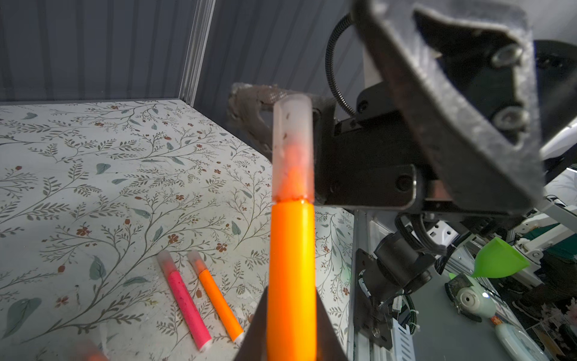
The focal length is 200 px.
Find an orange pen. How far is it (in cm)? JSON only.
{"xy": [291, 305], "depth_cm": 6.1}
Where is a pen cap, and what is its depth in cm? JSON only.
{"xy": [195, 258], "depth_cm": 30.0}
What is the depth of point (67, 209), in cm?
28.0
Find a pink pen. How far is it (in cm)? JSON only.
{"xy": [201, 336], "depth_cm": 23.2}
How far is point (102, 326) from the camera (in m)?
0.21
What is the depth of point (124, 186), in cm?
34.7
